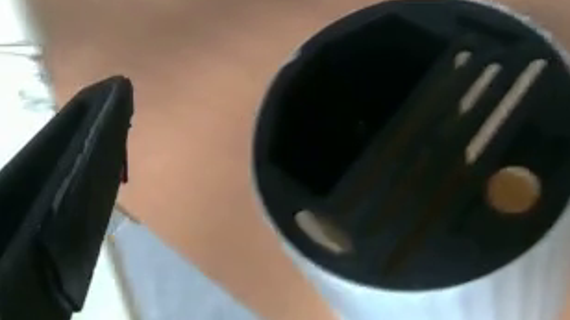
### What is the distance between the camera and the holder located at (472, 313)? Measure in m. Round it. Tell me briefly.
The estimated depth of the holder located at (472, 313) from the camera is 0.26 m.

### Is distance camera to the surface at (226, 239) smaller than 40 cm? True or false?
false

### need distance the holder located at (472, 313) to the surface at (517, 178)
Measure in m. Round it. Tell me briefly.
Straight-line distance, the holder located at (472, 313) to the surface at (517, 178): 0.06 m.

